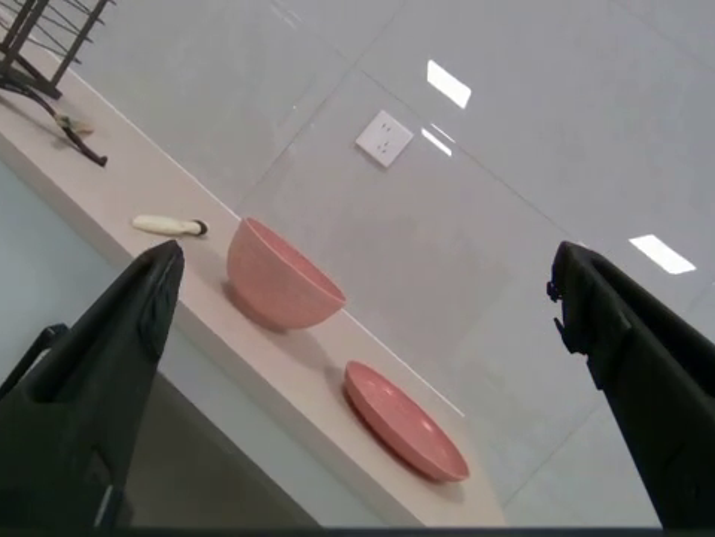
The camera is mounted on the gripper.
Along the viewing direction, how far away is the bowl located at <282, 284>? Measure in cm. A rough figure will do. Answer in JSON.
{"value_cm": 45}
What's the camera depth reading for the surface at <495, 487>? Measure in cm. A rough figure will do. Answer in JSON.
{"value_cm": 89}
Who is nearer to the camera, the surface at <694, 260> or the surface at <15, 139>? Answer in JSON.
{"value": "surface at <15, 139>"}
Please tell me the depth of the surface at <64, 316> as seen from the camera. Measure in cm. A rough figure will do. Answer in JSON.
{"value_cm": 41}
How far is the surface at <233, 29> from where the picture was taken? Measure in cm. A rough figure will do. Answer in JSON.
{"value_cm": 96}
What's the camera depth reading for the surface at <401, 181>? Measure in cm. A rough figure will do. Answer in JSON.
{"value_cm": 91}
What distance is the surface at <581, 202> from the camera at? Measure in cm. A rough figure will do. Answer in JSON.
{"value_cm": 86}
